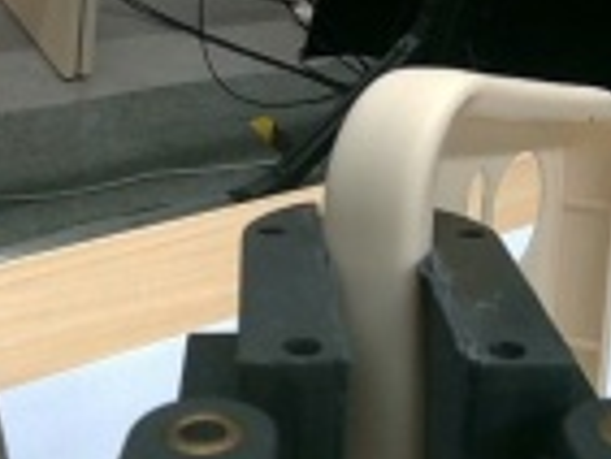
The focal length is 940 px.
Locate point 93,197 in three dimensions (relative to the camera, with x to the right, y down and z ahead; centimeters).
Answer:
(-36.5, -5.6, 160.7)

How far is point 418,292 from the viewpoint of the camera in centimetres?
9.7

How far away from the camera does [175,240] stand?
52.7 cm

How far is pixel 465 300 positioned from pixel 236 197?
159.5 centimetres

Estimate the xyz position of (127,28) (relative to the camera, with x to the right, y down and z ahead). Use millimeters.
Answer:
(-396, -449, 2082)

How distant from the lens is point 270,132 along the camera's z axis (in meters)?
1.84

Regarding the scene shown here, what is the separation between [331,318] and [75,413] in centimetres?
32.8

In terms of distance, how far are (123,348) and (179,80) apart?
1558 millimetres

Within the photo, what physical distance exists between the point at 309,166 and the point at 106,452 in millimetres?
1285

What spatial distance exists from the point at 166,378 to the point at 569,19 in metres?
1.18

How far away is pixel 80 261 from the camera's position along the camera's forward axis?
498 millimetres

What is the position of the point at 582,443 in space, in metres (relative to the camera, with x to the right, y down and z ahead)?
(0.021, 0.016, 0.071)

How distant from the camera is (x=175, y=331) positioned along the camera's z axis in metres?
0.47

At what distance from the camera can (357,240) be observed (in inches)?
3.95

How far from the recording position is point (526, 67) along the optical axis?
1.52 meters

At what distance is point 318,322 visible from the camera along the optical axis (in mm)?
85

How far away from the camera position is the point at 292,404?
0.08 metres
